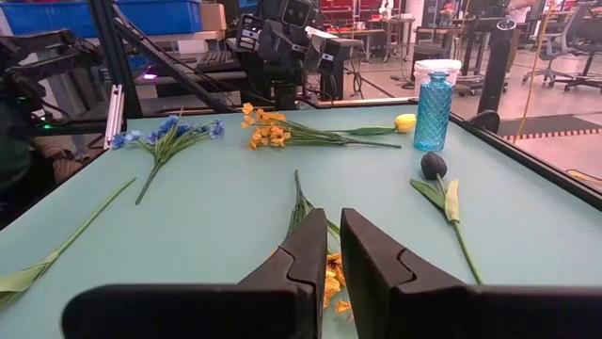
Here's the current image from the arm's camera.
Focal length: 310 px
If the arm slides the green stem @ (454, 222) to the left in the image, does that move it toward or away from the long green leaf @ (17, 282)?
Toward.
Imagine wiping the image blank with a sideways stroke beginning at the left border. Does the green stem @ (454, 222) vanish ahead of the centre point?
No.
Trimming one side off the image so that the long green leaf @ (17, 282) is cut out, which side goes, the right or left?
Left.
